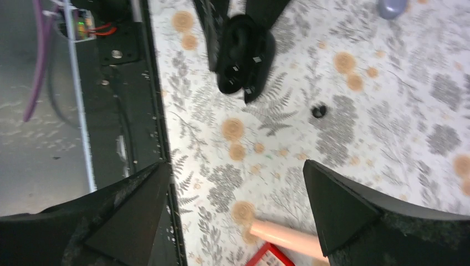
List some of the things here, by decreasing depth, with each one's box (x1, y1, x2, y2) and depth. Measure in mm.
1. small black object: [311, 105, 327, 118], 429 mm
2. orange cylinder: [250, 220, 329, 262], 391 mm

